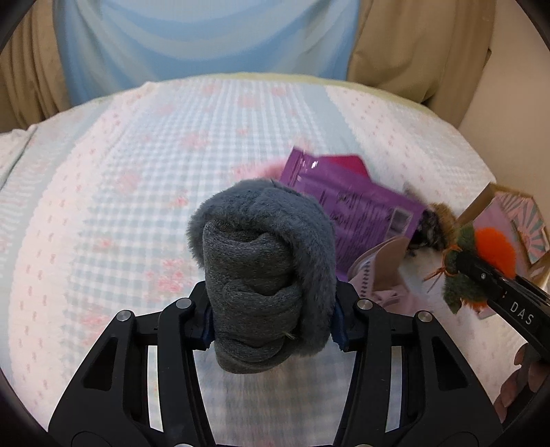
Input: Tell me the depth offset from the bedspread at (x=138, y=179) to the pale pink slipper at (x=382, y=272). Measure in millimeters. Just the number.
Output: -73
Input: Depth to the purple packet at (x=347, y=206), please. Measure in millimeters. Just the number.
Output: 189
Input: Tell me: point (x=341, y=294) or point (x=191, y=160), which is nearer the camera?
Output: point (x=341, y=294)
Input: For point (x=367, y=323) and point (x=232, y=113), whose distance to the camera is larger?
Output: point (x=232, y=113)
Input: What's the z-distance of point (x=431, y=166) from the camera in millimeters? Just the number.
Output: 334
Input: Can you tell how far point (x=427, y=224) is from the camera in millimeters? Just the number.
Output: 204
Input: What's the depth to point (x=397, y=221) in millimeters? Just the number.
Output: 185
